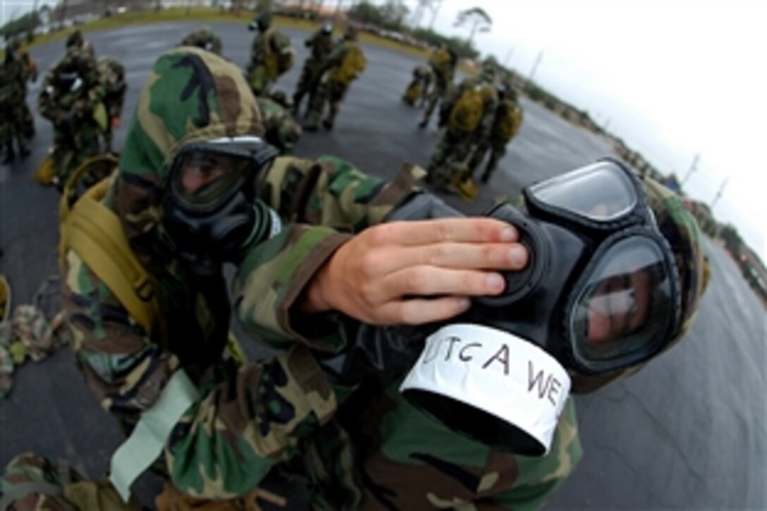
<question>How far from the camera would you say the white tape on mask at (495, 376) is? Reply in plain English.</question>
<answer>The white tape on mask at (495, 376) sits about 43.4 cm away.</answer>
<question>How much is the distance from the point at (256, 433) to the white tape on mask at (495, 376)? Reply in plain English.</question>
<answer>About 29.6 cm apart.</answer>
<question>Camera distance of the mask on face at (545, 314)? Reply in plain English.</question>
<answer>Depth: 44.8 cm.</answer>
